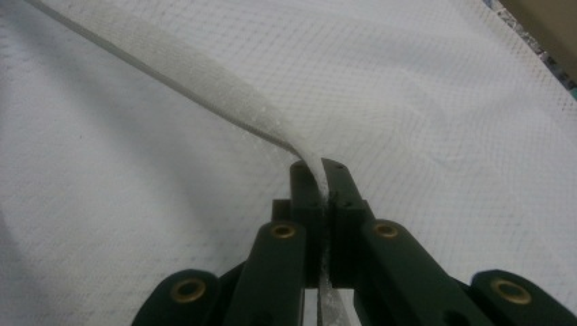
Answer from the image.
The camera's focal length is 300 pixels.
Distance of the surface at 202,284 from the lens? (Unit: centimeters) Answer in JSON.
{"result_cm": 6}
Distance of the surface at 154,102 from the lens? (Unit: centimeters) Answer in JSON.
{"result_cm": 15}
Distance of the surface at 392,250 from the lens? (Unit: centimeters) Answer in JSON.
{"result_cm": 6}
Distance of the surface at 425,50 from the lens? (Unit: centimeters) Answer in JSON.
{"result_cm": 26}
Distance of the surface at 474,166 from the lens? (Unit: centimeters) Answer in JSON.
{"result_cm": 22}
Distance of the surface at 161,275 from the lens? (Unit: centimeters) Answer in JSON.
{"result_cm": 12}
